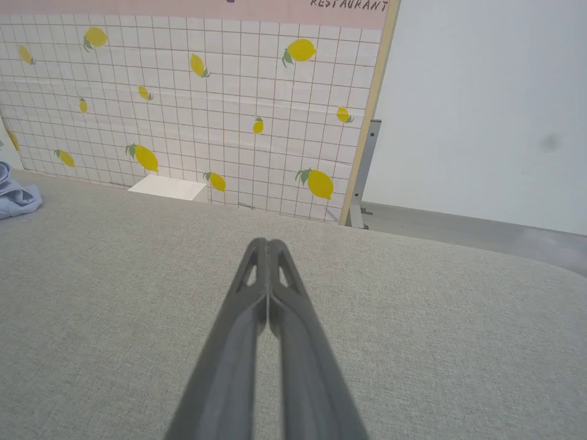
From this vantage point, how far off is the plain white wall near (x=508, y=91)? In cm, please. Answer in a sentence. The plain white wall near (x=508, y=91) has a depth from the camera of 92.1 cm.
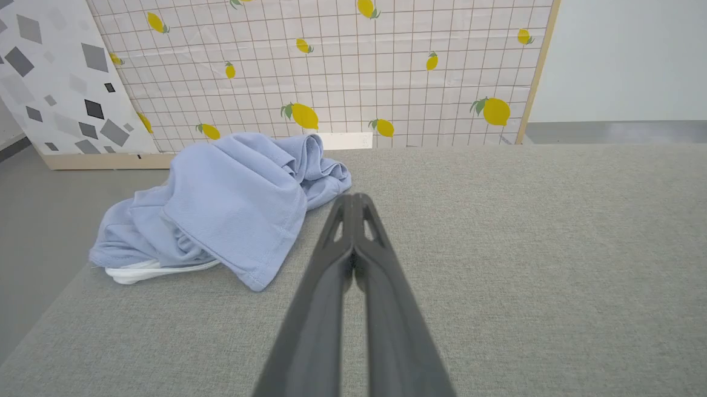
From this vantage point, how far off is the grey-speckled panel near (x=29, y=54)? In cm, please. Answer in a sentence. The grey-speckled panel near (x=29, y=54) has a depth from the camera of 83.2 cm.
